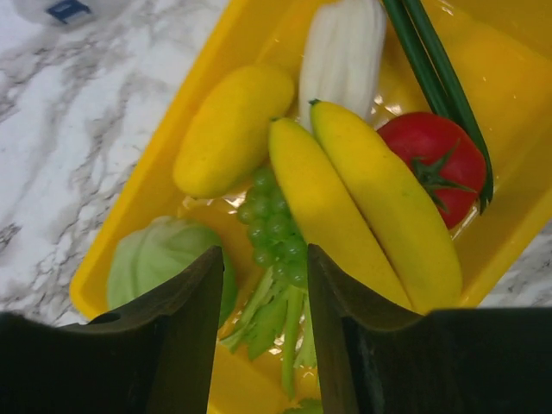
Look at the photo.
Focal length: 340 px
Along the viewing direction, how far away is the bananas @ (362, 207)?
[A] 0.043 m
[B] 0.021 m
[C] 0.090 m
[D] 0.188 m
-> [D] 0.188 m
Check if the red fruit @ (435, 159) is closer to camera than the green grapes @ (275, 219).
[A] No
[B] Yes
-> [B] Yes
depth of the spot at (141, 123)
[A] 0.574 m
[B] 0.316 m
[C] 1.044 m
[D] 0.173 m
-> [B] 0.316 m
